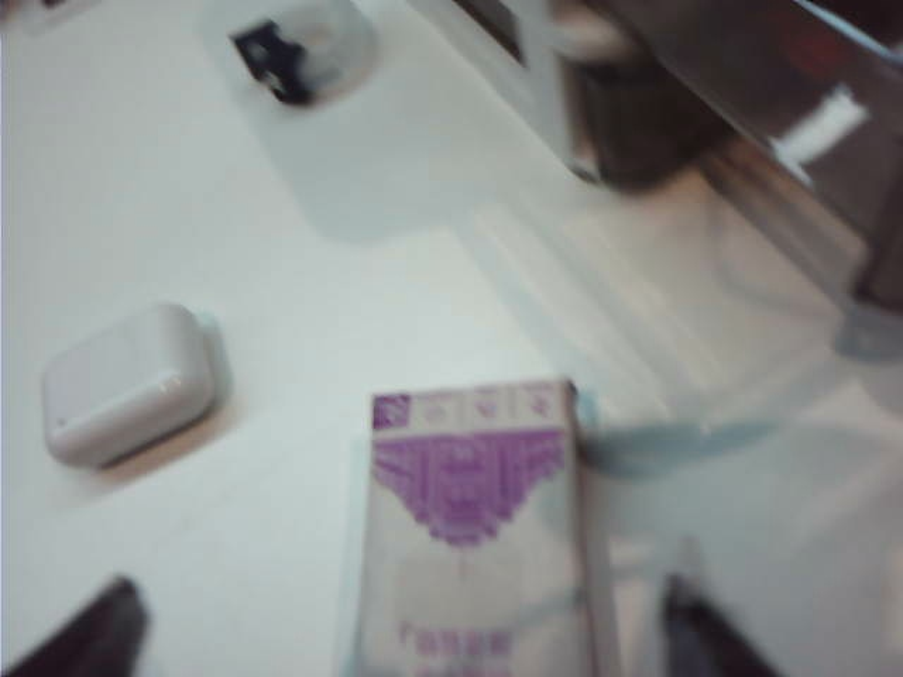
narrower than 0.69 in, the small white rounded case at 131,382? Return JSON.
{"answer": false}

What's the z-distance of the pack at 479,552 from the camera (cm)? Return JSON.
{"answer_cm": 14.1}

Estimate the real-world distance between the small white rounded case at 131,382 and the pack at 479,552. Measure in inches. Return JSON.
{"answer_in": 4.9}

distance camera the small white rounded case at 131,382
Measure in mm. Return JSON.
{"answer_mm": 199}

